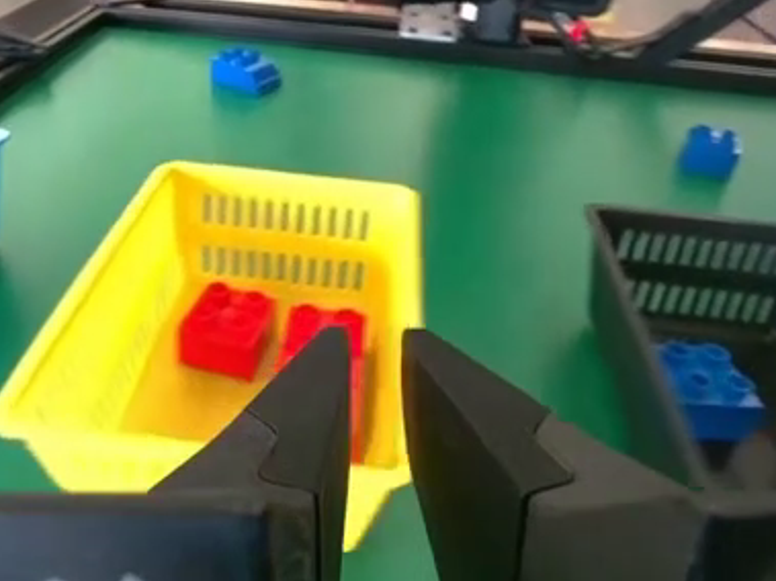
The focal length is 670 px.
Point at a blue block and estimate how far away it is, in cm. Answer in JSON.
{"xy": [713, 389], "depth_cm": 24.9}
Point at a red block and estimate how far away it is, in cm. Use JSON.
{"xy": [232, 316], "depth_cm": 26.9}
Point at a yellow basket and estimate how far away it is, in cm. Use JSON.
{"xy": [299, 236], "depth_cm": 30.0}
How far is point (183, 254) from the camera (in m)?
0.308
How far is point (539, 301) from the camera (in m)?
0.325
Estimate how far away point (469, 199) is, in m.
0.404
